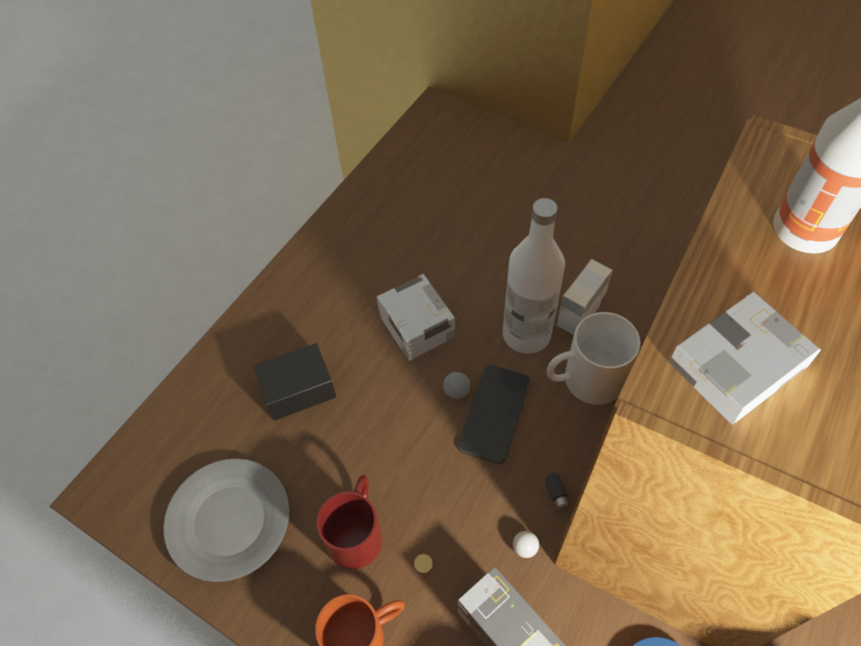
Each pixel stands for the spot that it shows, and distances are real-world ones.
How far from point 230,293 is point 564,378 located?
4.042 feet

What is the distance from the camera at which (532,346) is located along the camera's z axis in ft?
3.89

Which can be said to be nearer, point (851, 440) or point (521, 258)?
point (851, 440)

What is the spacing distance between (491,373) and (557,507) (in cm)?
22.5

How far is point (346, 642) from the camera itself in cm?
98.6

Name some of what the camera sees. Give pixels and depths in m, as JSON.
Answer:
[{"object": "plug", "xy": [557, 490], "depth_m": 1.064}]

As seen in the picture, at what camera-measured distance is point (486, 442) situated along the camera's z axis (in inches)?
44.09

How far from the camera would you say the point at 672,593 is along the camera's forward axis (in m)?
0.90

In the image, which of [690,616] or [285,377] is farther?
[285,377]

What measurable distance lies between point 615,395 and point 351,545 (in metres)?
0.44

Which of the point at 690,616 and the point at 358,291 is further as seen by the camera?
the point at 358,291

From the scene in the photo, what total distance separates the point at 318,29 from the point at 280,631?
115.4cm

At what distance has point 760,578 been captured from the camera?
746mm

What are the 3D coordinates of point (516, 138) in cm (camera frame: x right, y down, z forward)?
(15.9, -34.4, 144.8)

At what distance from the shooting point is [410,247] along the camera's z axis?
132.0 centimetres

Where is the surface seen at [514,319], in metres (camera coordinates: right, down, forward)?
(0.123, -0.006, 1.139)

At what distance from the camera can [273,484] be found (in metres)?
1.09

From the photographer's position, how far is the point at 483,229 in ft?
4.38
